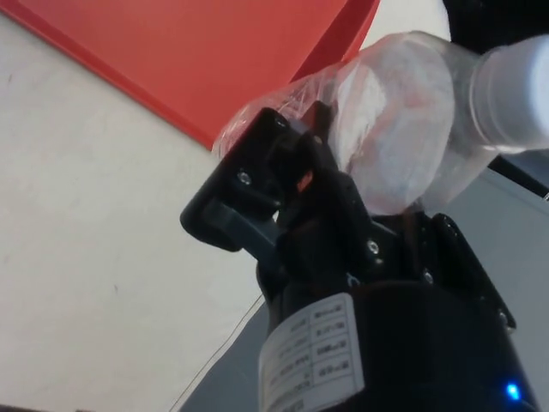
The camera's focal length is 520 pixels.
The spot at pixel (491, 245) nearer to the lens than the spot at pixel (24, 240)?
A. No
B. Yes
A
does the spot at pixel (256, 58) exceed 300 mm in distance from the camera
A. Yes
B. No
A
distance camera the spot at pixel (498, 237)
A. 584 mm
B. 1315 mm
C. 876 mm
B
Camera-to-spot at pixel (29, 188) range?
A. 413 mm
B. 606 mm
A
